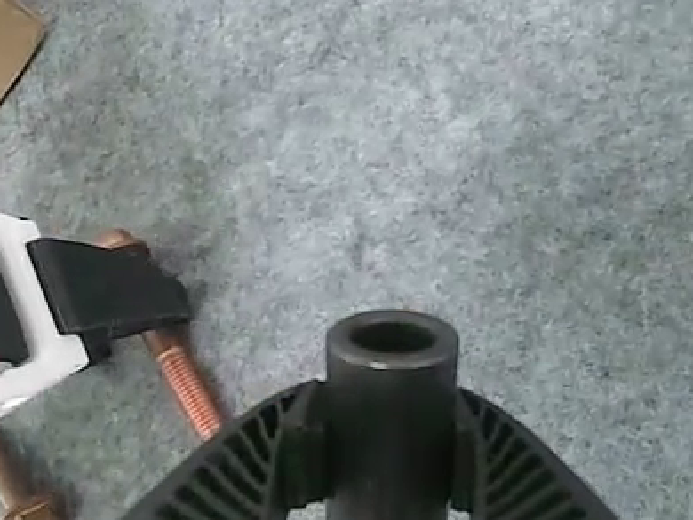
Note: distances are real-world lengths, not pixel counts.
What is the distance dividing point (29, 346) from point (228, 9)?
5.72 inches

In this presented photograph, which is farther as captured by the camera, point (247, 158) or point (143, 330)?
point (247, 158)

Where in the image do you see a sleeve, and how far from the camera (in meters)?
[391, 464], 0.108 meters

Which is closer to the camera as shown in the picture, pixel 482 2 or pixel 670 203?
pixel 670 203

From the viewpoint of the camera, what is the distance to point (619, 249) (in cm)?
21.2

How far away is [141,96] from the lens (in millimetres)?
291

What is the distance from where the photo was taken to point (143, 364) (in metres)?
0.26

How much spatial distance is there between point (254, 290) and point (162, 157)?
6.2cm

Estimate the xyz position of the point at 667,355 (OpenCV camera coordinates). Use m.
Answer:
(0.083, 0.025, 0.200)

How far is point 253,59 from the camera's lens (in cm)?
27.6

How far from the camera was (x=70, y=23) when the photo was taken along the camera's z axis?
314 mm

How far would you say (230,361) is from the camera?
0.819 ft

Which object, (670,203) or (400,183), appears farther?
(400,183)

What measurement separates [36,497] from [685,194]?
0.21m

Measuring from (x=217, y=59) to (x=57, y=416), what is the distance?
0.423 ft

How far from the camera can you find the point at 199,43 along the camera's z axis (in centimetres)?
28.7

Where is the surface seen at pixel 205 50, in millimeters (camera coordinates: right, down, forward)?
(-48, -72, 285)

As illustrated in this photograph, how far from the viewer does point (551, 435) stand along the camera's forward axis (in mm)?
206
